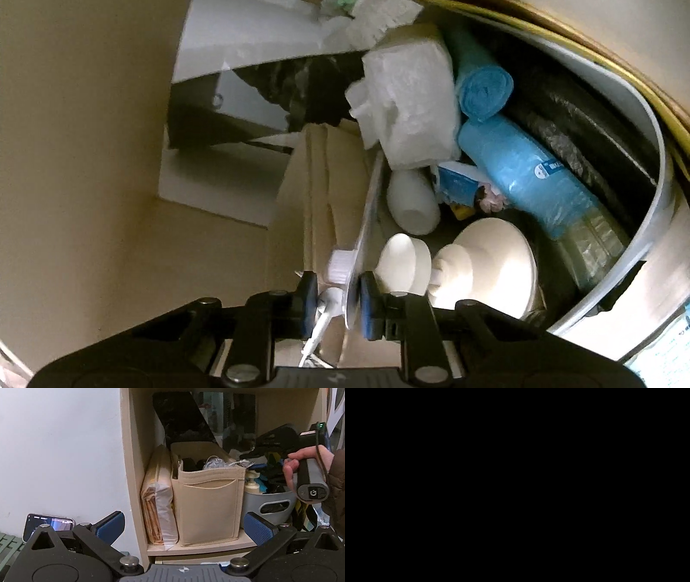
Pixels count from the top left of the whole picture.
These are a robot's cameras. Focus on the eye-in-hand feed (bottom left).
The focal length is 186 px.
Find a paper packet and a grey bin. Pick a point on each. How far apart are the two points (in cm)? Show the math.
Paper packet: pixel (159, 502), depth ≈ 35.0 cm
Grey bin: pixel (269, 507), depth ≈ 38.5 cm
Offset in the image plane ≈ 24.2 cm
Depth offset = 38.5 − 35.0 = 3.5 cm
Total distance = √(offset in the image plane² + depth offset²) = √(24.2² + 3.5²) = 24.5 cm
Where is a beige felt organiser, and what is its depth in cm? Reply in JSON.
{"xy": [209, 504], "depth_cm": 34.9}
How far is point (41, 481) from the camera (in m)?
0.311
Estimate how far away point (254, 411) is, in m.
0.658
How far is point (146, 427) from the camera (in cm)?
48.0
